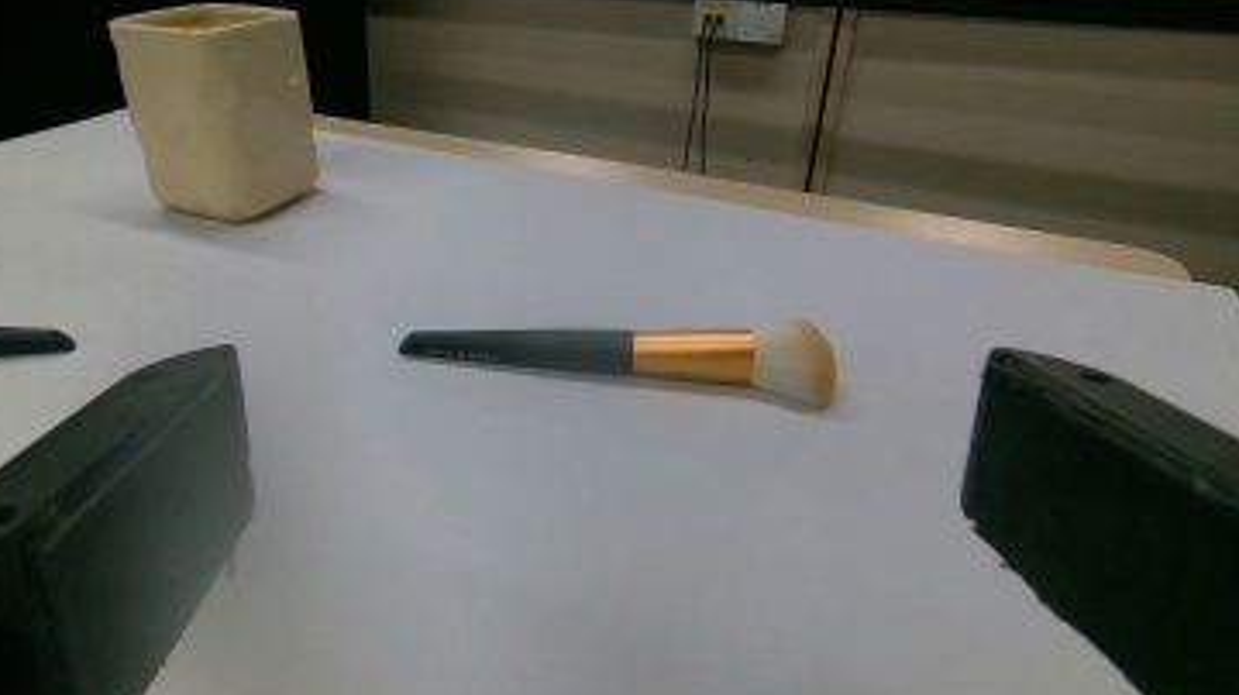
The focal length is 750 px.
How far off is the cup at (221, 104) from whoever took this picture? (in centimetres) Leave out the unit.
39.8
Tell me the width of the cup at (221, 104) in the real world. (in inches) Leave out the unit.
3.9
